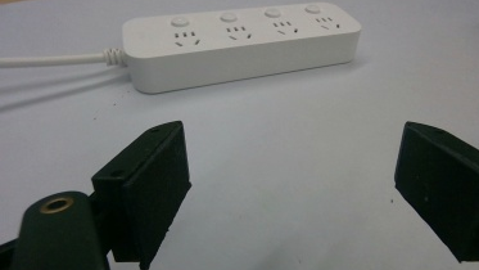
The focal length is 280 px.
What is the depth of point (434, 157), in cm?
8.6
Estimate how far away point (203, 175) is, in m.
0.17
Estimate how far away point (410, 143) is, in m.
0.10
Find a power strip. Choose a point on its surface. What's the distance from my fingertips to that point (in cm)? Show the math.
Where the fingertips would meet: at (284, 138), depth ~ 10.8 cm
Power strip: at (189, 50), depth ~ 20.7 cm
Ahead = object depth - fingertip depth = 20.7 - 10.8 = 9.9 cm
Right of the fingertips ~ -6.7 cm
Down from the fingertips ~ -7.0 cm
Straight-line distance = sqrt(ahead**2 + right**2 + down**2) = sqrt(9.9**2 + (-6.7)**2 + (-7.0)**2) = 13.9 cm
